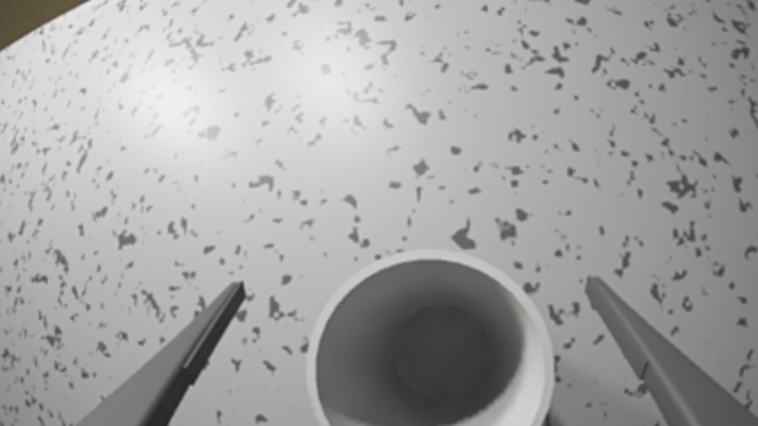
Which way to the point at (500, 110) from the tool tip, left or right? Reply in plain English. Compared with the jaws, the point at (500, 110) is off to the right.
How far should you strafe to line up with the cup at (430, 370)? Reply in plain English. Measured sideways from the fingers, the position of the cup at (430, 370) is 0.9 cm right.
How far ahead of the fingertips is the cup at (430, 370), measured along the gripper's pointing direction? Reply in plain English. The forward offset of the cup at (430, 370) from the gripper's fingertips along the gripper's pointing direction is 6.1 cm.
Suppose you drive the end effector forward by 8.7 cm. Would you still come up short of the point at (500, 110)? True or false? True
